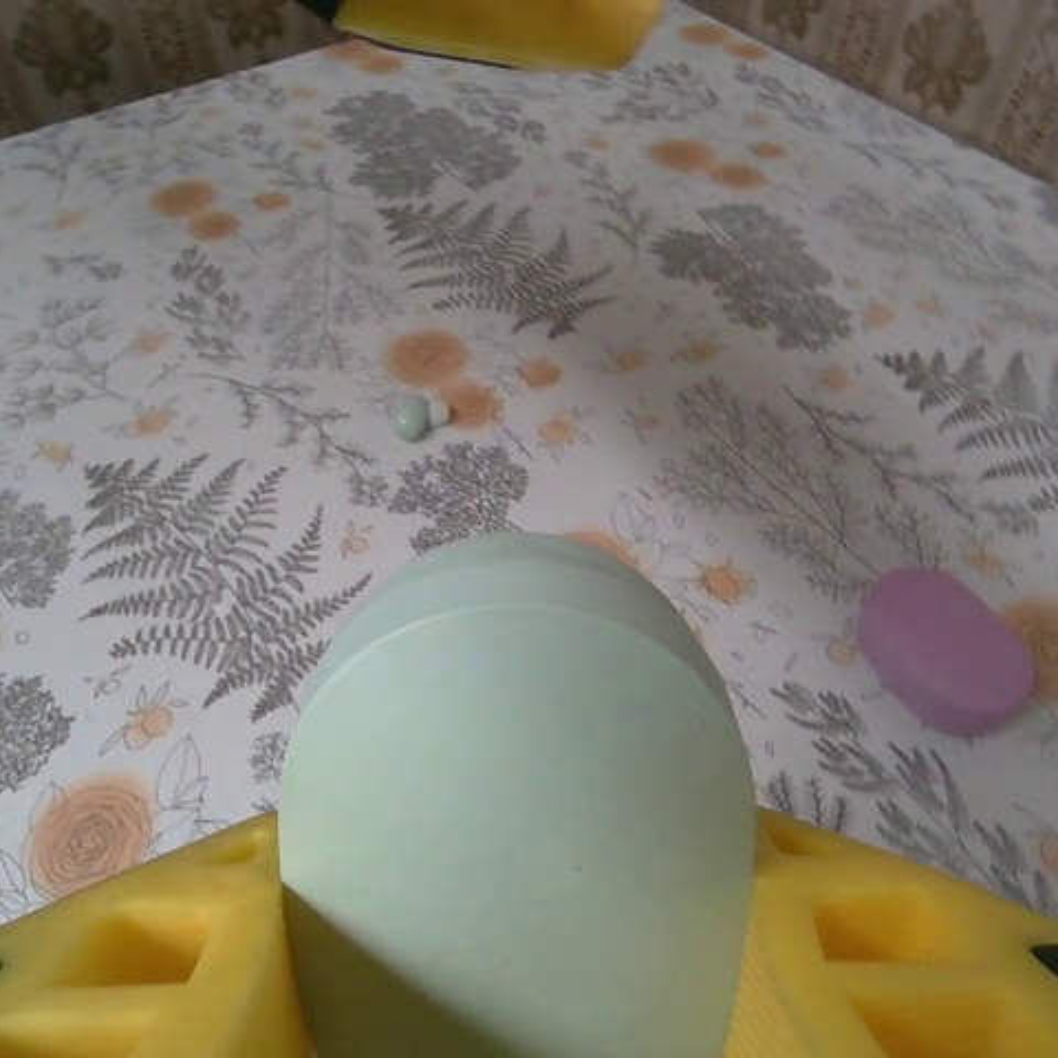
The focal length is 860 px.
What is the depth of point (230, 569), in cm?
34.2
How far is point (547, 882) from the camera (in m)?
0.068
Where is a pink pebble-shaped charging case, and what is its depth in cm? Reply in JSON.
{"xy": [942, 651], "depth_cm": 28.3}
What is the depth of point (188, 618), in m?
0.328
